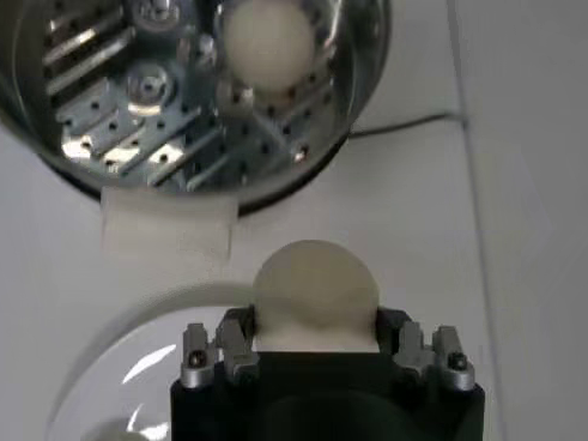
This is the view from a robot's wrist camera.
**Which has the lower depth value, point 32,84 or the held bun at 313,296?
[A] point 32,84
[B] the held bun at 313,296**
B

**Point 224,126 is how far from the camera?
[A] 0.32 meters
[B] 0.50 meters**
A

**Estimate the true distance between the held bun at 313,296 and point 562,327.
[A] 0.30 meters
[B] 0.15 meters
[C] 0.07 meters**
A

